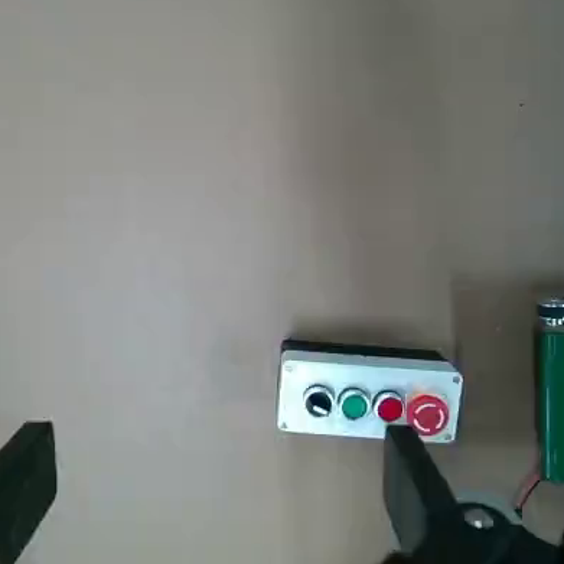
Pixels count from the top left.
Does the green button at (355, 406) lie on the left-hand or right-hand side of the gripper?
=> Should be right.
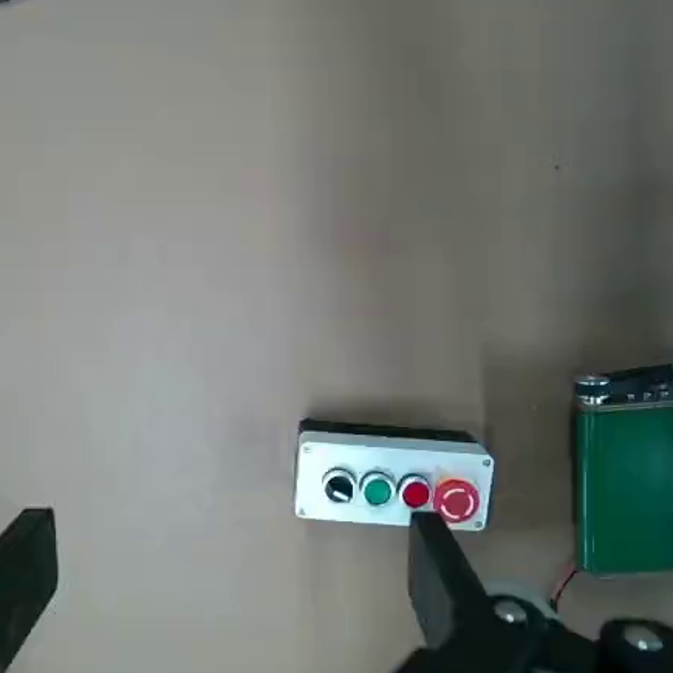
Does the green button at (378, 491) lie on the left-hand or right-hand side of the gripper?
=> Should be right.
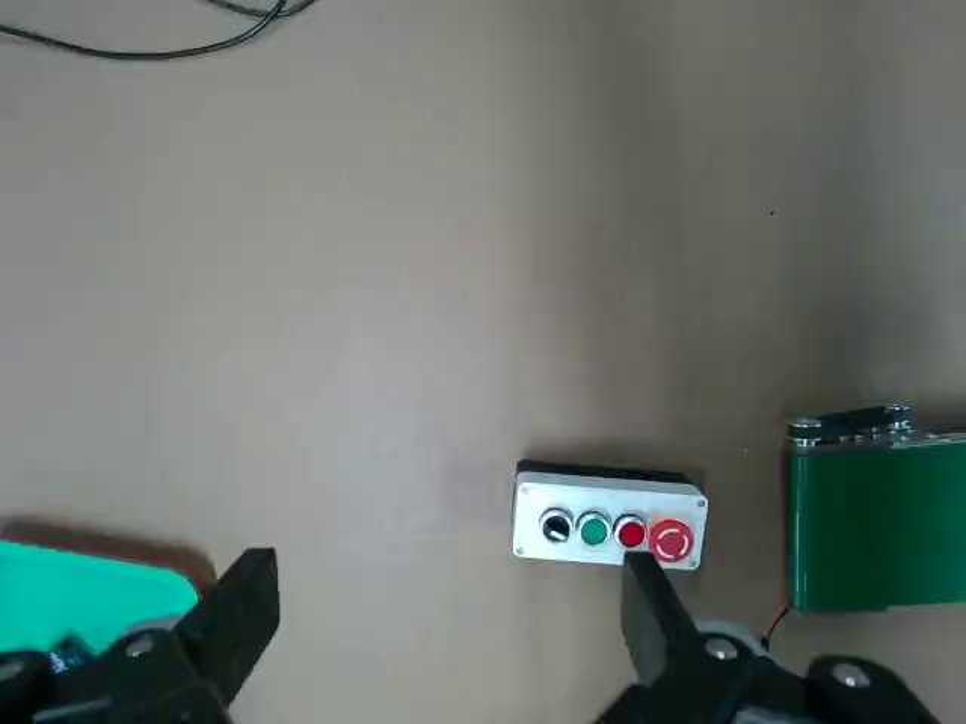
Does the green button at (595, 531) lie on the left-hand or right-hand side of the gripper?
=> Should be right.
